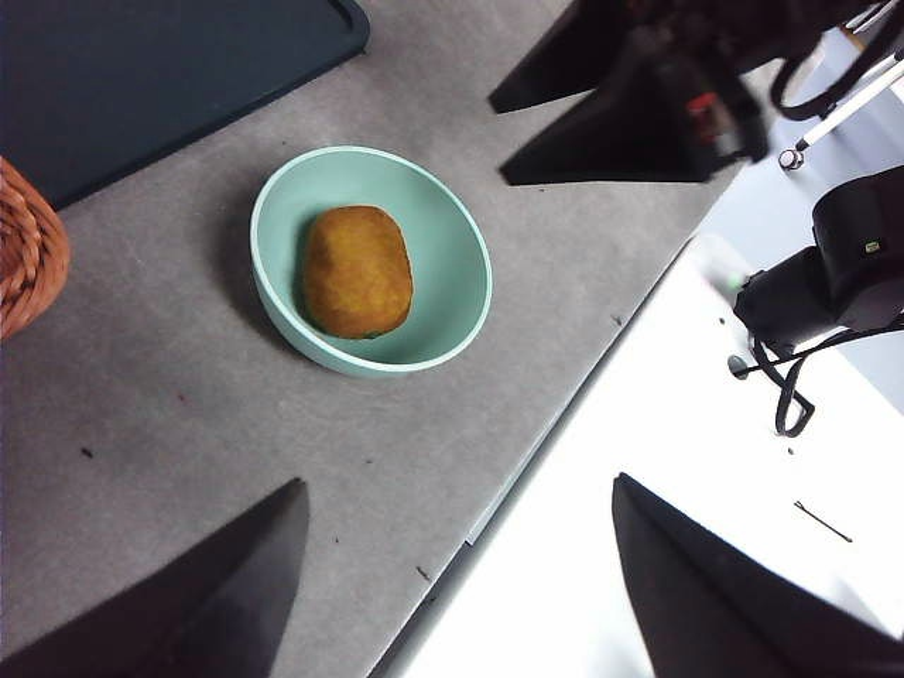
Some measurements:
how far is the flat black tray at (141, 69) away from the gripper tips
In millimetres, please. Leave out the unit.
329

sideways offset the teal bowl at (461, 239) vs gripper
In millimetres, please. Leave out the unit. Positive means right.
-2

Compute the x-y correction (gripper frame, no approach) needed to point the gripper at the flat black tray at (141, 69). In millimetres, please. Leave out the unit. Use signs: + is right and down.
-172, -86

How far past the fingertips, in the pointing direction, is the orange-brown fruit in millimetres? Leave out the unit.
196

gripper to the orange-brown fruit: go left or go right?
left

